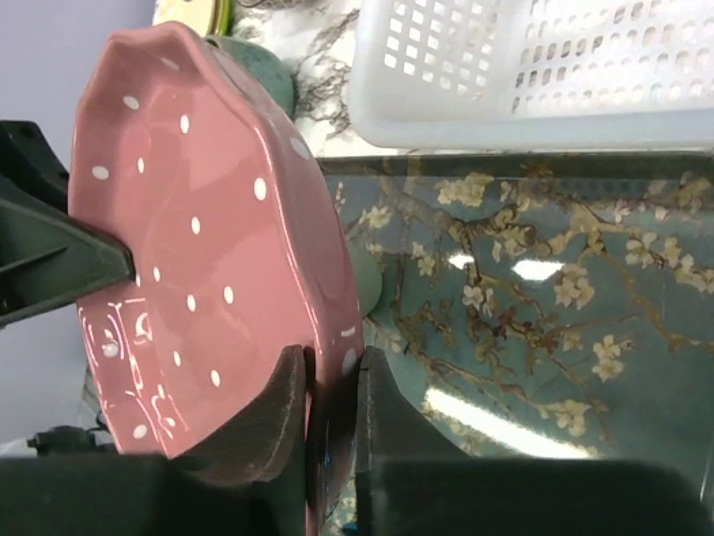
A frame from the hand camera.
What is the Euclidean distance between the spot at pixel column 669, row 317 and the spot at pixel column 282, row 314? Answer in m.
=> ~0.213m
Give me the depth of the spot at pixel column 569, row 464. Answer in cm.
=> Close to 3.3cm.
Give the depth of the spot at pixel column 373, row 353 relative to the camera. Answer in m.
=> Approximately 0.136m.
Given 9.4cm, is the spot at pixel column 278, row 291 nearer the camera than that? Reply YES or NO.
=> NO
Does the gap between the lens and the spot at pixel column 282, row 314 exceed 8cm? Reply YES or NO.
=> YES
